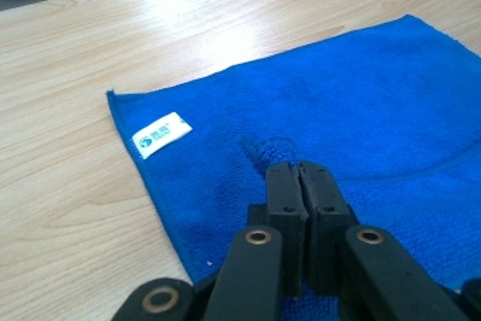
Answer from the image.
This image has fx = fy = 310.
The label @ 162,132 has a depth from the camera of 199 mm.
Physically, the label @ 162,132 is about 35 mm in length.
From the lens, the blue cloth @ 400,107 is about 226 mm away.
